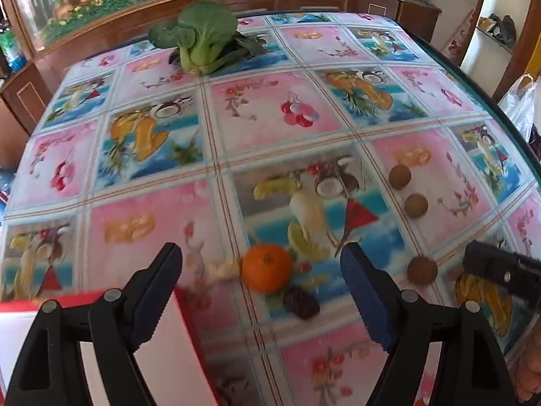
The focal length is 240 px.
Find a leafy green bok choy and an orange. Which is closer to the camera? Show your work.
Leafy green bok choy: at (203, 36), depth ≈ 26.7 cm
Orange: at (267, 267), depth ≈ 14.0 cm
Compare the depths: 14.0 < 26.7
Closer: orange
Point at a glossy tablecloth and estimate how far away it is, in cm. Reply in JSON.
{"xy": [271, 120], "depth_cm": 25.1}
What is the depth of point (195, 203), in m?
0.198
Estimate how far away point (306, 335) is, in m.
0.138
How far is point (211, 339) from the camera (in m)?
0.138
